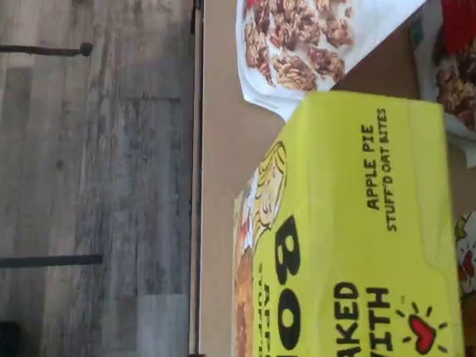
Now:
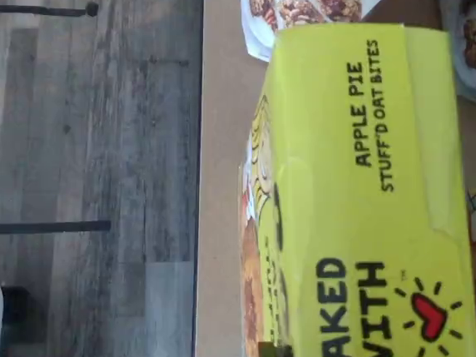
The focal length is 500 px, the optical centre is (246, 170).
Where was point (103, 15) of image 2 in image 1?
[97, 54]
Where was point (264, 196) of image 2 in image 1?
[262, 228]
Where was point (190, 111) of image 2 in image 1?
[181, 146]
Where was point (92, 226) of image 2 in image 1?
[84, 260]
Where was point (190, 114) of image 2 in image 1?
[182, 148]
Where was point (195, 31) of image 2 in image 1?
[186, 69]
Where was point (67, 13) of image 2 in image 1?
[62, 53]
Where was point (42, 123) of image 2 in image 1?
[36, 159]
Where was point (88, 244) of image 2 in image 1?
[80, 277]
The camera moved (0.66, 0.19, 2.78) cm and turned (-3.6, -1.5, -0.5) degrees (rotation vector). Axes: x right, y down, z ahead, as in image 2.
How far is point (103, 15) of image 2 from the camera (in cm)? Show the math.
In image 1: (97, 54)
Lens distortion: small
Without the rotation = (97, 54) rotated by (3.6, 1.5, 0.5) degrees = (110, 20)
Disparity in x = 110 - 103 = 7 px, too small to triangulate
Estimated depth ≈ 108.1 cm
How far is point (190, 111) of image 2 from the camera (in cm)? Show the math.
In image 1: (181, 146)
Lens distortion: small
Without the rotation = (181, 146) rotated by (3.6, 1.5, 0.5) degrees = (194, 114)
Disparity in x = 194 - 190 = 4 px, too small to triangulate
Estimated depth ≈ 104.4 cm
